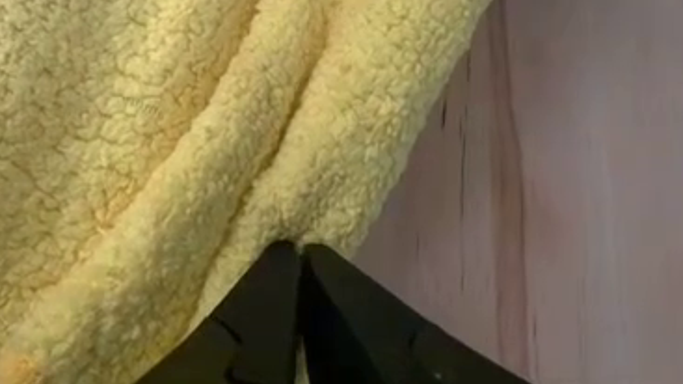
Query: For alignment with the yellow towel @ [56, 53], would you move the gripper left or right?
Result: left
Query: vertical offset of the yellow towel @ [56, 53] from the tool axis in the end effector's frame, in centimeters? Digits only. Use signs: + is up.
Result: 3.8
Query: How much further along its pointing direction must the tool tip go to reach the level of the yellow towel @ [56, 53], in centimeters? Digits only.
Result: 1.2
